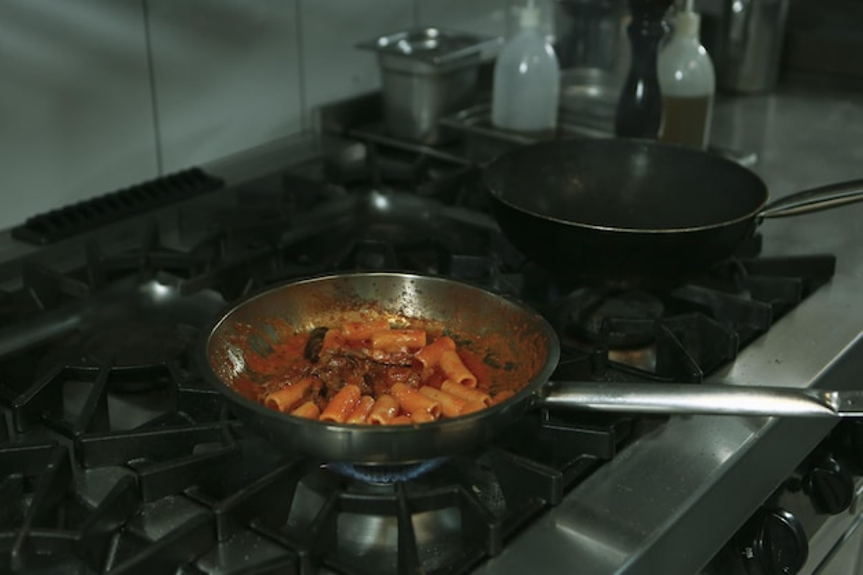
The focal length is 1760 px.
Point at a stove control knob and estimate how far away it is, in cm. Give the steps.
Pixel: (829, 486)
Edges: (819, 458), (837, 513)
Span in pixels = sqrt((837 - 819)^2 + (513 - 458)^2) = 58 px
True span ≈ 5.1 cm
Distance = focal length * true span / span in pixels = 1760 * 5.1 / 58 = 154.8 cm
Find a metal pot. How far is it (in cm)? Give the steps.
Pixel: (426, 79)
Edges: (388, 131), (461, 32)
Span in pixels = sqrt((461 - 388)^2 + (131 - 32)^2) = 123 px
True span ≈ 14.6 cm
Distance = focal length * true span / span in pixels = 1760 * 14.6 / 123 = 208.9 cm
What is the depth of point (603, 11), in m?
2.277
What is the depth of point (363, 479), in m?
1.355
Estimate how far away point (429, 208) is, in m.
1.916
